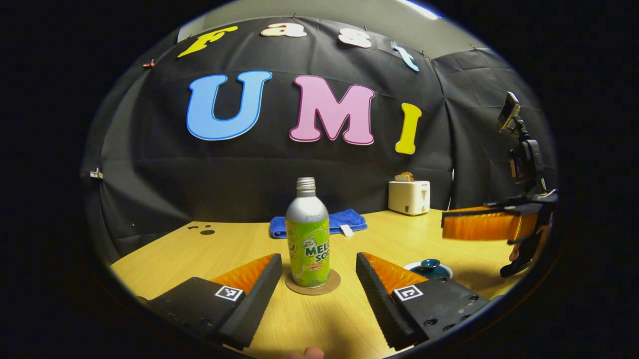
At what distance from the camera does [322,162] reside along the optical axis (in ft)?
1.951

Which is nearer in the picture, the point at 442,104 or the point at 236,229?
the point at 236,229

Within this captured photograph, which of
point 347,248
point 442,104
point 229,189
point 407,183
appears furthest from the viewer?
point 442,104

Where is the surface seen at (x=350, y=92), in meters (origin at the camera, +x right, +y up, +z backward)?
(0.116, 0.432, -0.578)

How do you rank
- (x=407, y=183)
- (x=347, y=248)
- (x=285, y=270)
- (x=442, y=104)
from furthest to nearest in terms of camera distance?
1. (x=442, y=104)
2. (x=407, y=183)
3. (x=347, y=248)
4. (x=285, y=270)

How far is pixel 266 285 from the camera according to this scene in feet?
0.294

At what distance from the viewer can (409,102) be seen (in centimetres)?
76.6

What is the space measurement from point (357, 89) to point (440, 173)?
85.0cm

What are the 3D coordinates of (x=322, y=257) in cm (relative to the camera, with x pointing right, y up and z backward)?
(-0.1, -11.9, -20.4)

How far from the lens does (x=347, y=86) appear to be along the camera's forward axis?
0.569 m

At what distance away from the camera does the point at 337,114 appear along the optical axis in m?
0.571

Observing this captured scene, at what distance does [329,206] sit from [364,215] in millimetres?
190

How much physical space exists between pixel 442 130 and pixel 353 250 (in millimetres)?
1168

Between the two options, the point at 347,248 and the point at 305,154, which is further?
the point at 305,154

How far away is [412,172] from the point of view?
856 mm

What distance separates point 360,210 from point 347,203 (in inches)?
3.58

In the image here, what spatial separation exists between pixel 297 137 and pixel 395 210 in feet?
2.041

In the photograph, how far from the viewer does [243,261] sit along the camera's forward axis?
10.51 inches

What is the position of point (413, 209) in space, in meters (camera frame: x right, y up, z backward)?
(0.427, -0.146, -0.670)

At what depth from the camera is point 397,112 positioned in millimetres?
732

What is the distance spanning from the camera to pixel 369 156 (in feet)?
2.260

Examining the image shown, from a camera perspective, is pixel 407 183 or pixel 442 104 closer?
pixel 407 183

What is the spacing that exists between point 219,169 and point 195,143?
14.3cm
